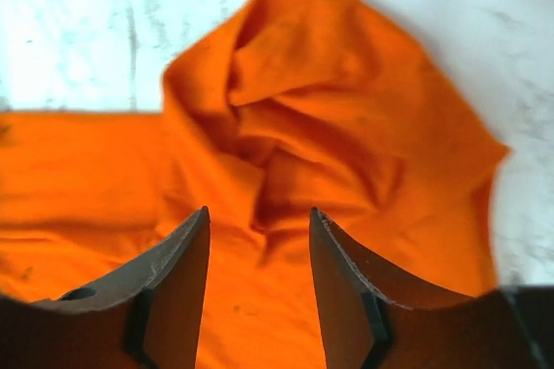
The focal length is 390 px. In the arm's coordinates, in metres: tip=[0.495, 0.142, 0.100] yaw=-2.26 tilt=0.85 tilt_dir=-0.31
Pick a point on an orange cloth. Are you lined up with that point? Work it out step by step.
Orange cloth: pixel (308, 103)
Spot straight below the gripper: (312, 191)
Gap right in the picture ≈ 0.002 m
Gap up in the picture ≈ 0.048 m
Picture right, in the arm's axes = (cos(yaw), sin(yaw)) = (cos(-2.26), sin(-2.26)) = (-0.636, -0.772)
Picture up, in the arm's axes = (-sin(yaw), cos(yaw)) = (0.772, -0.636)
Move = gap right · picture right + gap up · picture up = 0.002 · (-0.636, -0.772) + 0.048 · (0.772, -0.636) = (0.036, -0.032) m
Goal = tip + move = (0.495, 0.142) + (0.036, -0.032) = (0.531, 0.110) m
Distance to move = √(0.036² + (-0.032)²) = 0.048 m
Lined up (within 0.02 m)? 0.048 ≥ 0.02, so no
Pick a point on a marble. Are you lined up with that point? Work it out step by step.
Marble: pixel (72, 18)
Spot straight below the gripper: (312, 191)
Gap right in the picture ≈ -0.182 m
Gap up in the picture ≈ 0.119 m
Picture right, in the arm's axes = (cos(yaw), sin(yaw)) = (cos(-2.26), sin(-2.26)) = (-0.636, -0.772)
Picture up, in the arm's axes = (-sin(yaw), cos(yaw)) = (0.772, -0.636)
Move = gap right · picture right + gap up · picture up = -0.182 · (-0.636, -0.772) + 0.119 · (0.772, -0.636) = (0.208, 0.065) m
Goal = tip + move = (0.495, 0.142) + (0.208, 0.065) = (0.703, 0.207) m
Distance to move = √(0.208² + 0.065²) = 0.218 m
Lined up (within 0.02 m)? 0.218 ≥ 0.02, so no
